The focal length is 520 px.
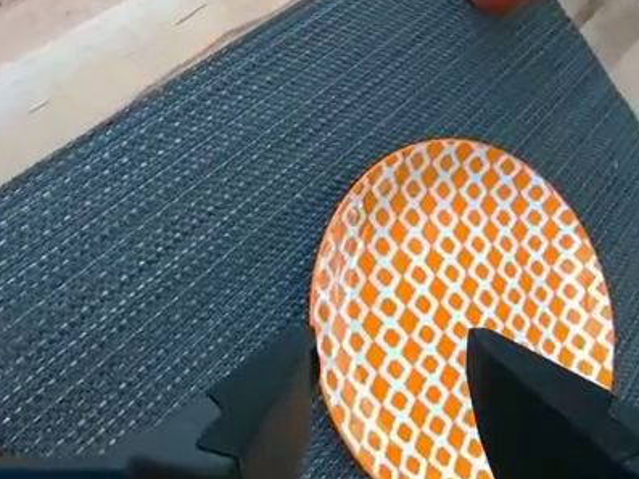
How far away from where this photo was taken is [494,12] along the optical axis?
1.232 feet

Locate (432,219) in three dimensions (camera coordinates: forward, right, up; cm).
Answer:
(30.6, 6.7, 1.2)

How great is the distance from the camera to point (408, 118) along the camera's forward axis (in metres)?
0.326

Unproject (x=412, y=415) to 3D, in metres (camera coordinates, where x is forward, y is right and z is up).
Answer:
(0.278, 0.051, -0.096)

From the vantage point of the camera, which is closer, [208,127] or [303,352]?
[303,352]

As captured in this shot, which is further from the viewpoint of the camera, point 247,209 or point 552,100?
point 552,100

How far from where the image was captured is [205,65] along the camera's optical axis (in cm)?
27.9

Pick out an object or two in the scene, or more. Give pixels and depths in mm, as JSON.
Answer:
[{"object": "plate", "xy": [425, 291], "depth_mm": 297}]

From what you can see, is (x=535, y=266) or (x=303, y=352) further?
(x=535, y=266)

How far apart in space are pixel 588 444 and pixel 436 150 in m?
0.258

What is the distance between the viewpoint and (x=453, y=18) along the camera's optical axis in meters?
0.359

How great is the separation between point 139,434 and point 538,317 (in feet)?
0.764

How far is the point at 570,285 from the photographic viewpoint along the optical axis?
31.9cm

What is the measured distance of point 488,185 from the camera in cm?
31.9

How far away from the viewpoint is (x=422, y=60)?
339 millimetres

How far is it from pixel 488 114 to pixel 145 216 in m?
0.235

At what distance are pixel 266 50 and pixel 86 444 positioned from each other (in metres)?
0.218

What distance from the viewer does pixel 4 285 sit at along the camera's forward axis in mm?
223
